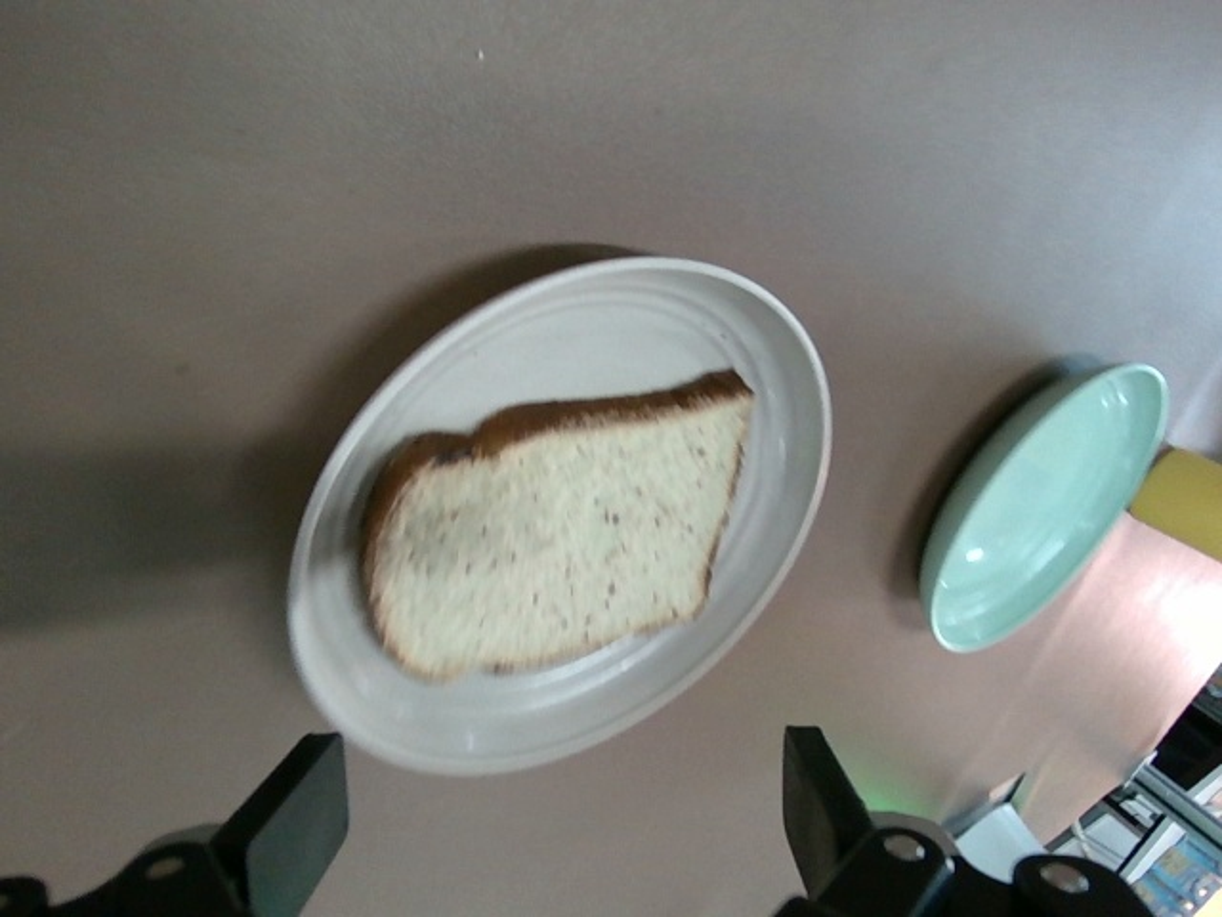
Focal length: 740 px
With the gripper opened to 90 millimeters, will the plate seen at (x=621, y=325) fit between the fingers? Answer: no
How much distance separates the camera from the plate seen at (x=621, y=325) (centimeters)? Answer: 23.0 centimeters
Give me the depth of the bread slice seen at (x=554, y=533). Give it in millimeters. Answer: 248 millimeters
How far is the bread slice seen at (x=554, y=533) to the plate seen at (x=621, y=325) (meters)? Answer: 0.072 meters
